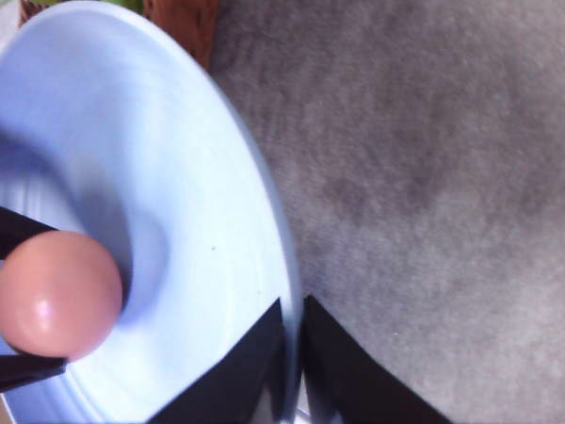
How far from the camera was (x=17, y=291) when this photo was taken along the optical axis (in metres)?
0.156

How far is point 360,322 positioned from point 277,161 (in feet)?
0.328

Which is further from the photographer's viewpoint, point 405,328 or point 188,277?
point 405,328

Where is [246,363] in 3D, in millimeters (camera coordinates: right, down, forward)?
(-7, 30, 84)

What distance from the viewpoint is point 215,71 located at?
0.279 meters

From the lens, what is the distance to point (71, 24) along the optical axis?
145mm

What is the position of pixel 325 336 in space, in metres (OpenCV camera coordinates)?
(0.010, 0.028, 0.096)

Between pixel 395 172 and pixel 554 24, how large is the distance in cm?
8.2

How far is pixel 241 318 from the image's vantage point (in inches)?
5.75

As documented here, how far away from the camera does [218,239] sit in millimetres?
150

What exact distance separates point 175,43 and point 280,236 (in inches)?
2.20

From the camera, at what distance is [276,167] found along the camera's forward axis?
0.809 feet

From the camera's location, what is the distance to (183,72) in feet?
0.450

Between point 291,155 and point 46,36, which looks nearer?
point 46,36

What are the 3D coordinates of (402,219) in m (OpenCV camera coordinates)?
(0.055, 0.003, 0.195)

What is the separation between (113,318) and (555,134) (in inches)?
7.28

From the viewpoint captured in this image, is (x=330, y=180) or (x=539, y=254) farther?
(x=330, y=180)

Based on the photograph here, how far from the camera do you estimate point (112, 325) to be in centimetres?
17.9

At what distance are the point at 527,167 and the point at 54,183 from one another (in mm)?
202

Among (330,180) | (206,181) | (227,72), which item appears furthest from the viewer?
(227,72)

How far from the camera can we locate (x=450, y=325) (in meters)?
0.183

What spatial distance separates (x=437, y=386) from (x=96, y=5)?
0.642ft

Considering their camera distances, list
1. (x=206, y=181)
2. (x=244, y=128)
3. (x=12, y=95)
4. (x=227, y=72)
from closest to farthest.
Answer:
(x=244, y=128)
(x=206, y=181)
(x=12, y=95)
(x=227, y=72)
